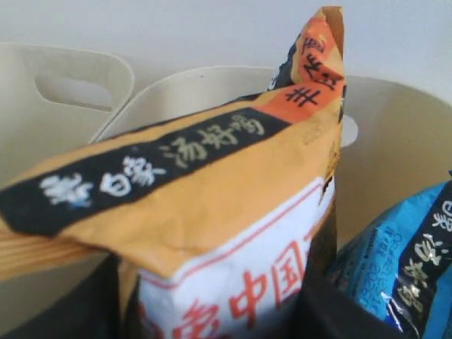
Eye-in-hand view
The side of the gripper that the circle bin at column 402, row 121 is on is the right.
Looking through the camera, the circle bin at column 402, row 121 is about twenty centimetres away.
